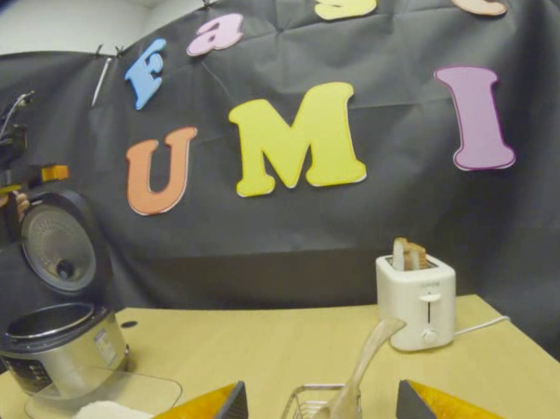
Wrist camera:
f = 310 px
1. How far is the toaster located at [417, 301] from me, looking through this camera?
438 mm
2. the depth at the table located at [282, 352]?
529 mm
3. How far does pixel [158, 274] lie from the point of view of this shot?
936 mm
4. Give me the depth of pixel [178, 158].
945 mm
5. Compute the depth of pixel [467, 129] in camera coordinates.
593 mm
